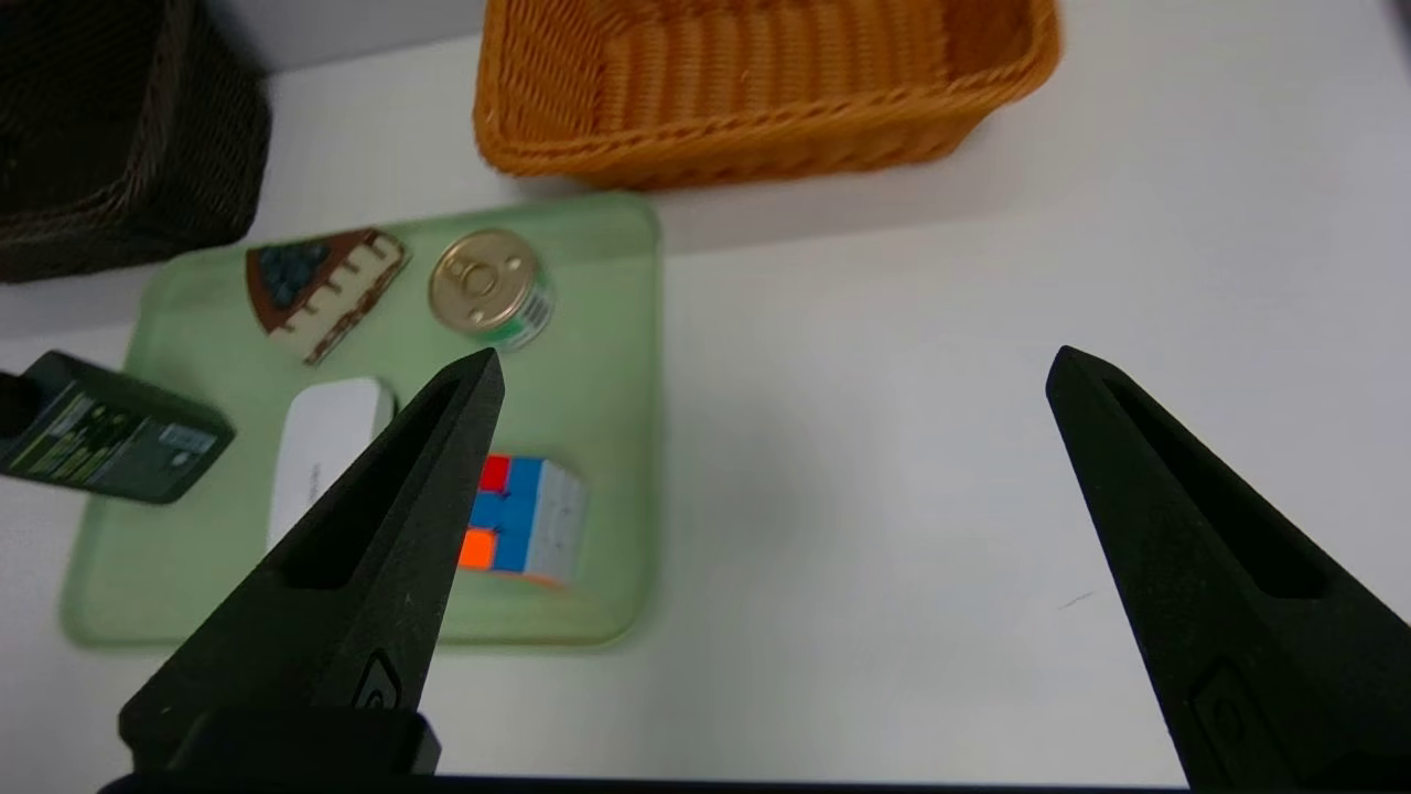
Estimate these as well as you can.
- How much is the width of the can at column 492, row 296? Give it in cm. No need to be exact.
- Around 7 cm
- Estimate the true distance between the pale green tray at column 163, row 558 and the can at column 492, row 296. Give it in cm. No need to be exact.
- Around 27 cm
